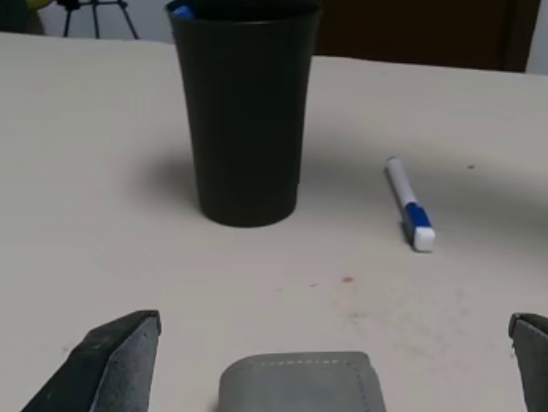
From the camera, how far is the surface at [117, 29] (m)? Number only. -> 2.400
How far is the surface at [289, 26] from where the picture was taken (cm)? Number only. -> 30.4
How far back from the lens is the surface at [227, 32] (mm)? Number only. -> 298
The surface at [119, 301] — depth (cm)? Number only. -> 29.7
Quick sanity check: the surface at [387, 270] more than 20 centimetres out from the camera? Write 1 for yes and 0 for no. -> 1
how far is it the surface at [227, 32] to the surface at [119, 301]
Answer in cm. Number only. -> 13.8
